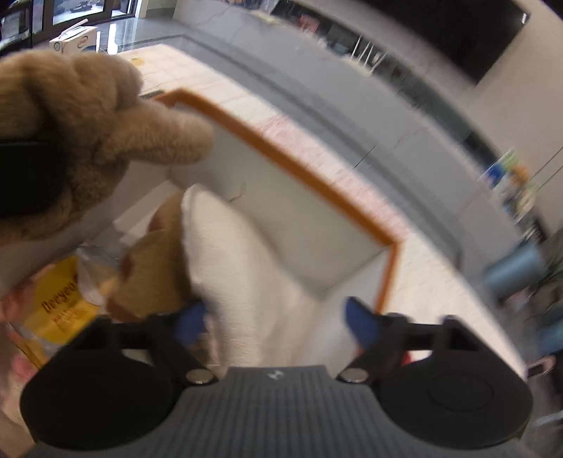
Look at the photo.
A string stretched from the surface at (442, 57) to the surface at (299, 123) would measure 0.979 m.
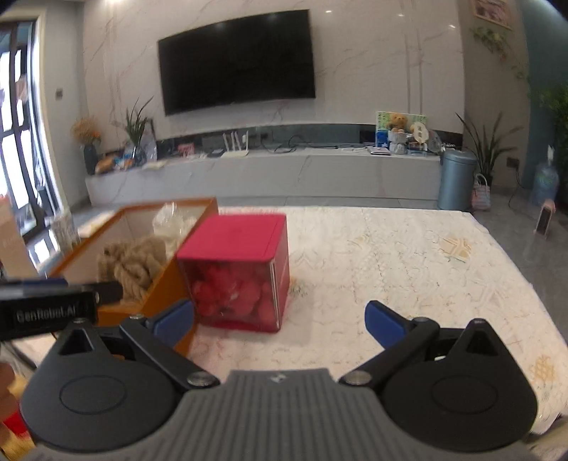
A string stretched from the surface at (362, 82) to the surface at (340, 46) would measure 0.311 m.
